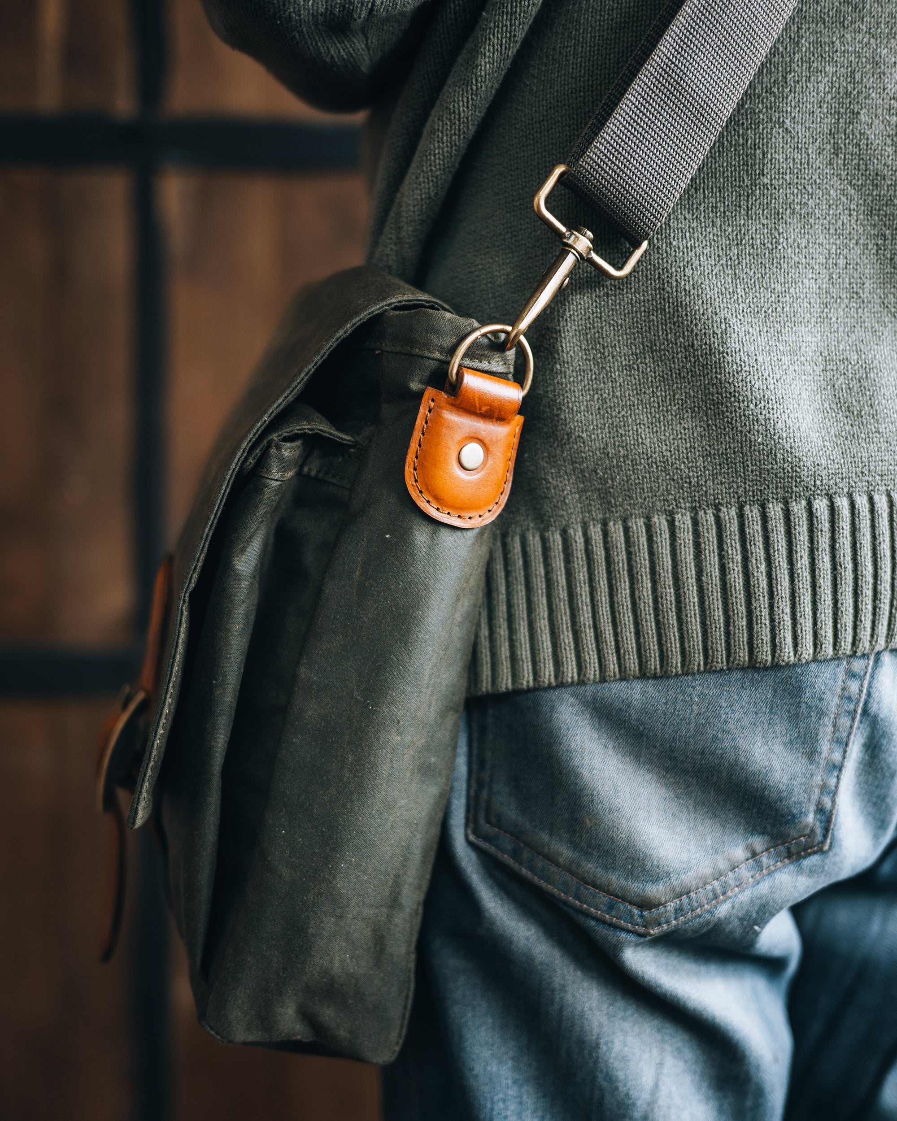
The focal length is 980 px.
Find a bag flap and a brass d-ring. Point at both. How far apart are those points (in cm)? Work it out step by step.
Bag flap: pixel (240, 435), depth ~ 36.1 cm
Brass d-ring: pixel (489, 332), depth ~ 35.3 cm
Difference in the image plane ~ 9.8 cm
Depth difference = 36.1 - 35.3 = 0.8 cm
Distance = sqrt(difference in the image plane**2 + depth difference**2) = sqrt(9.8**2 + 0.8**2) = 9.8 cm
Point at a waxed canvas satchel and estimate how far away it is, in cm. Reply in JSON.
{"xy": [314, 682], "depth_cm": 35.9}
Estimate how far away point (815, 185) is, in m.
0.364
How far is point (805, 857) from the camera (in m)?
0.377
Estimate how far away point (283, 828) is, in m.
0.362
